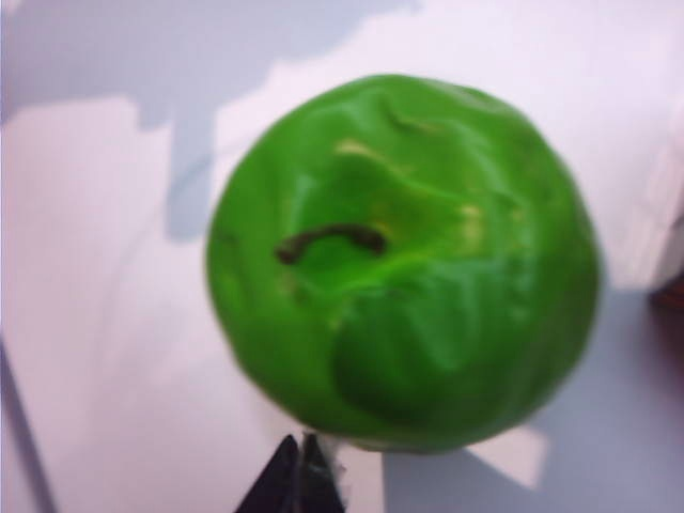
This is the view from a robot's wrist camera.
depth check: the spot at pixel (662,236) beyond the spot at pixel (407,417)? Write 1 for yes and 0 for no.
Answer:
1
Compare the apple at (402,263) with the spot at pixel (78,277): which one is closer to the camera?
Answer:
The apple at (402,263).
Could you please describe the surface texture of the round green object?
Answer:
Its surface is glossy and uneven, with dents and wrinkles.
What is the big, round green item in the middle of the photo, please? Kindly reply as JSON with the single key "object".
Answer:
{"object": "apple"}
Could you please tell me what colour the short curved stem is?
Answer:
Dark brown
